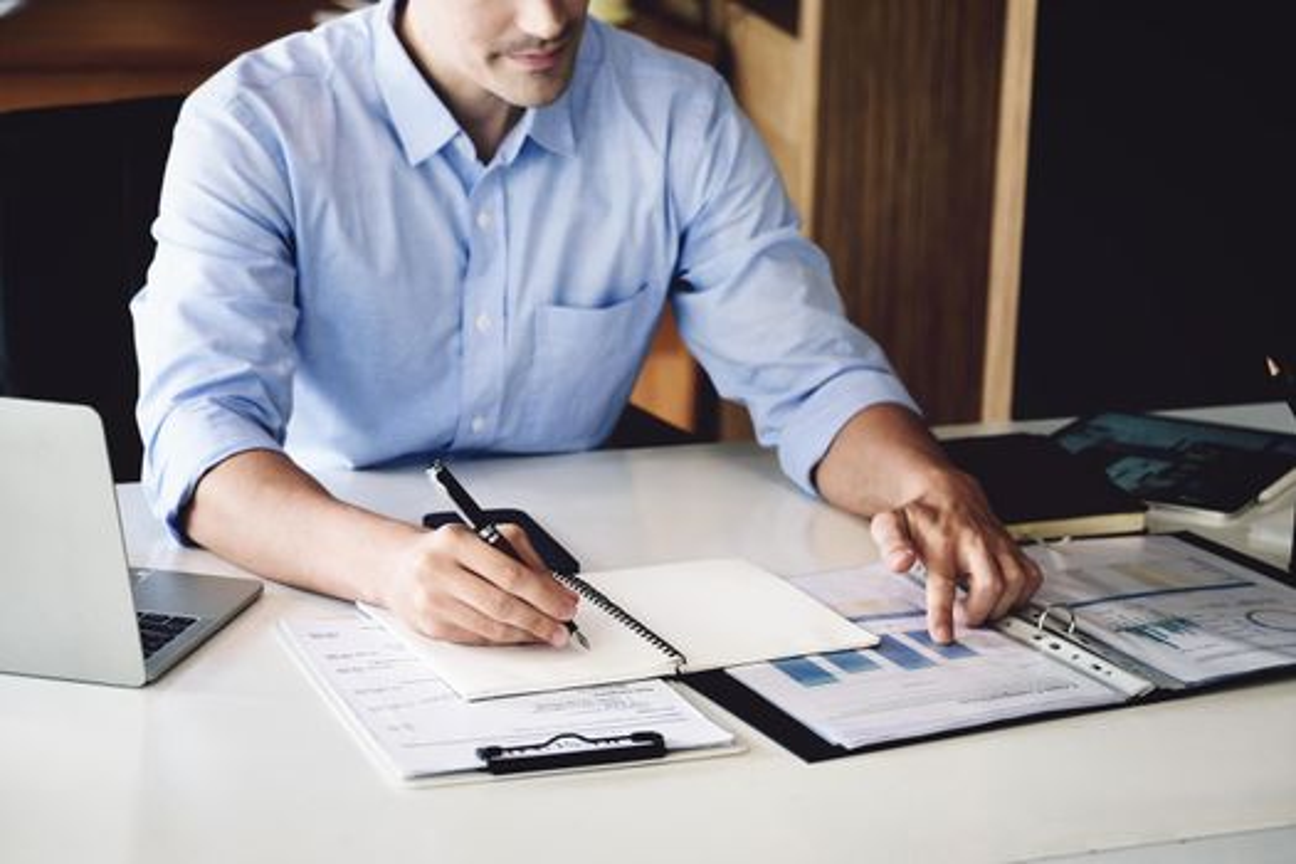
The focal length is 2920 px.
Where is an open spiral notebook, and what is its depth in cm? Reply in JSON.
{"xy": [648, 628], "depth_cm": 175.9}
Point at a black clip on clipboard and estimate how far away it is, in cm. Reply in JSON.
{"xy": [571, 751], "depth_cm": 157.9}
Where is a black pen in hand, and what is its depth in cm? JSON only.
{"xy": [485, 527], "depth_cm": 178.6}
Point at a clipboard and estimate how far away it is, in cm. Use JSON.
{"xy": [467, 719], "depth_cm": 162.2}
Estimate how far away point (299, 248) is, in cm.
217.0
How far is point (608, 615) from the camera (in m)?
1.777
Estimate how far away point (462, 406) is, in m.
2.259
